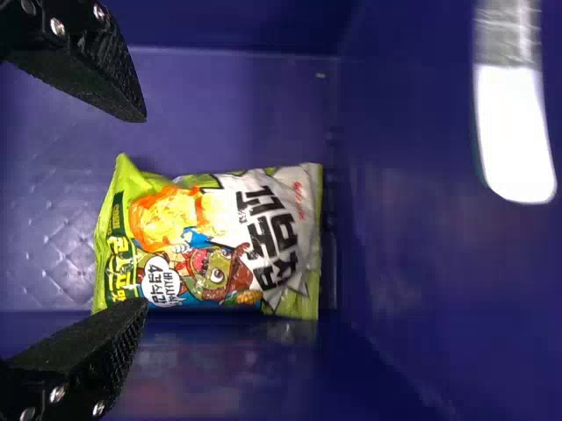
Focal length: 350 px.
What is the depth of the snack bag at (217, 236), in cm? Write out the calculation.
Real size ≈ 23.3 cm
Edges: (95, 232), (320, 240)
Apparent size = sqrt((320 - 95)^2 + (240 - 232)^2) = 225 px
Distance = focal length * real size / apparent size = 350 * 23.3 / 225 = 36.2 cm
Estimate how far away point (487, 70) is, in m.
0.173
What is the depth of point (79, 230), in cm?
38.0
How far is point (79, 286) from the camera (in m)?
0.375
